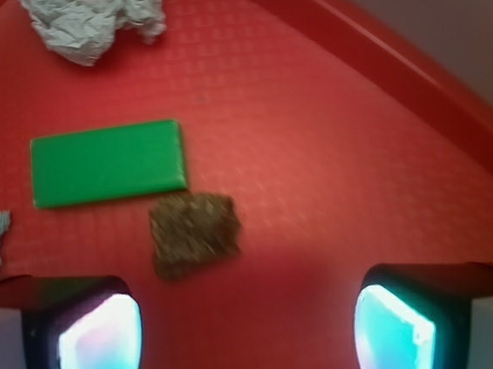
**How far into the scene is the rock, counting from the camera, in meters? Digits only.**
0.100

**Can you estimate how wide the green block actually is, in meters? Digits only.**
0.030

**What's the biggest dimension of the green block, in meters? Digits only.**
0.063

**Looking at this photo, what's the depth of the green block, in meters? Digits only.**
0.114

